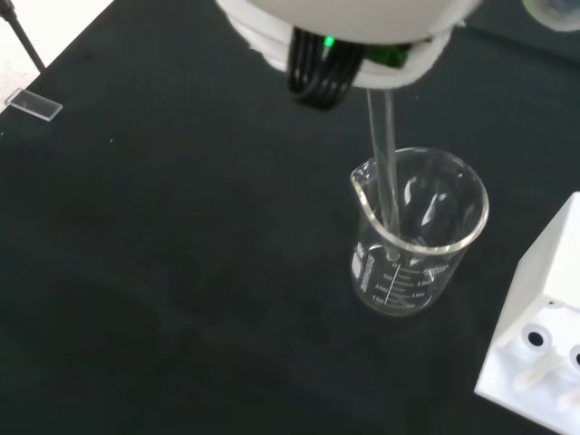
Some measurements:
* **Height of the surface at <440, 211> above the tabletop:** 6.1 centimetres
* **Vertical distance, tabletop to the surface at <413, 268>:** 7.5 centimetres
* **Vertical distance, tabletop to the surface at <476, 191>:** 9.7 centimetres
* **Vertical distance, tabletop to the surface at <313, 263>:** 0.0 centimetres
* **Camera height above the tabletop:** 35.0 centimetres
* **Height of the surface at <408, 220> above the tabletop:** 3.8 centimetres
